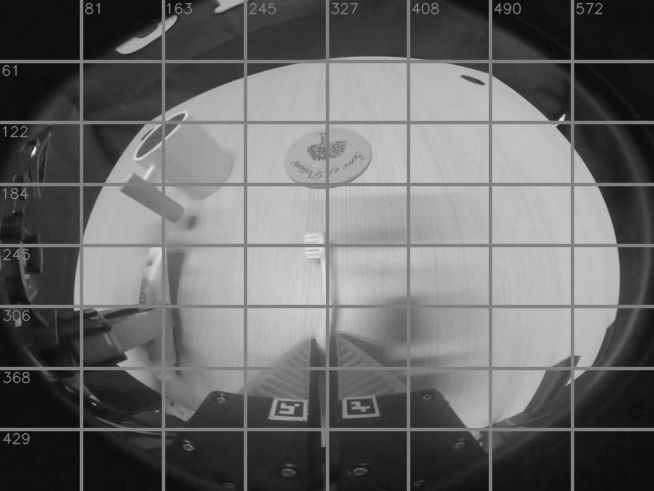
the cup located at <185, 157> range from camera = 15.2 cm
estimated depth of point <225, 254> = 18.4 cm
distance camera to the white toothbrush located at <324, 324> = 14.0 cm
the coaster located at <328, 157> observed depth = 19.6 cm
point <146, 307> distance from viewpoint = 13.7 cm
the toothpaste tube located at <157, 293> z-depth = 15.3 cm
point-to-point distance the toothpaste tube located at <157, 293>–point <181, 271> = 4.2 cm
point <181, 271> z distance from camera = 18.8 cm
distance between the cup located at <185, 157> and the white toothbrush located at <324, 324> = 19.7 cm
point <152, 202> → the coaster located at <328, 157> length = 16.7 cm
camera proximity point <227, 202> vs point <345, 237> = point <345, 237>
